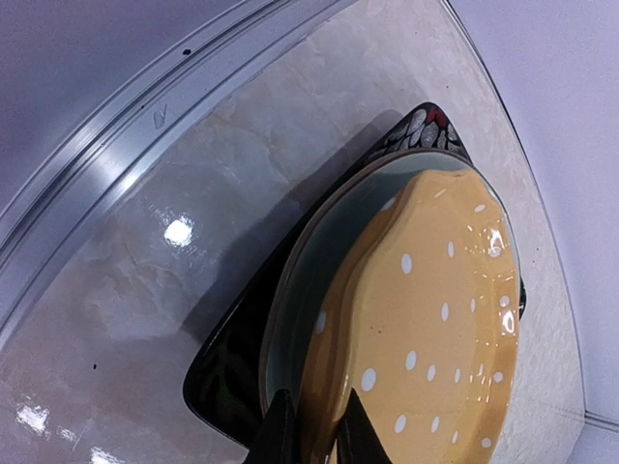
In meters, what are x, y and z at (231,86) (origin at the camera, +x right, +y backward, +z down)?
(-0.037, -0.146, -0.068)

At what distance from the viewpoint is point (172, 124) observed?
0.473 ft

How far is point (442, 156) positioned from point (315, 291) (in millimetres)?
92

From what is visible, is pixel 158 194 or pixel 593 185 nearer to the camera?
pixel 158 194

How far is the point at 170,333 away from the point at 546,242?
0.375 meters

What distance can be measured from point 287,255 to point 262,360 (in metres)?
0.040

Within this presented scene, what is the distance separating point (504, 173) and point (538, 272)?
129 millimetres

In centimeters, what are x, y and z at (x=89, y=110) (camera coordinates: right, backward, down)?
(-10.6, -13.3, -5.8)

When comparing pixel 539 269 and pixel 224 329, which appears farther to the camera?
pixel 539 269

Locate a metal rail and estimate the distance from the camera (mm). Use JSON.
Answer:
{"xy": [146, 127], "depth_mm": 142}

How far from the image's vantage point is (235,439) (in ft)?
0.391

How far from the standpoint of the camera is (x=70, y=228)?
0.394 ft

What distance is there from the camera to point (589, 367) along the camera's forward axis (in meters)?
0.512

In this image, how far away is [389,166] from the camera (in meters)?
0.139

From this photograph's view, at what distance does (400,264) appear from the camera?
13.1 centimetres

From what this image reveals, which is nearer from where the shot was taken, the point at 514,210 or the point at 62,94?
the point at 62,94

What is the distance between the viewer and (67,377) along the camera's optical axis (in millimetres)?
108

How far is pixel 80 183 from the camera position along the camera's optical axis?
0.128 meters

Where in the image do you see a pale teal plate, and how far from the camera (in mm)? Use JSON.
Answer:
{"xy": [291, 320], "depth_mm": 116}
